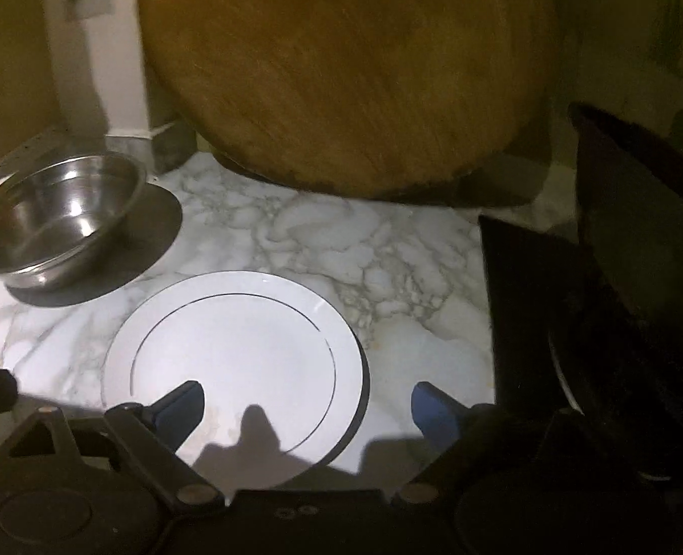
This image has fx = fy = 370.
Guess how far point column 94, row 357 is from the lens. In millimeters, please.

206mm

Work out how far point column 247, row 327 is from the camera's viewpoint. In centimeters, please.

24.2cm

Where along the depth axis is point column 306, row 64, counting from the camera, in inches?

11.2in

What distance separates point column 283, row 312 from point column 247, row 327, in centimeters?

2.7cm

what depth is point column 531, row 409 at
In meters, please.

0.217m

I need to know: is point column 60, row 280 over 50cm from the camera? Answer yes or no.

No

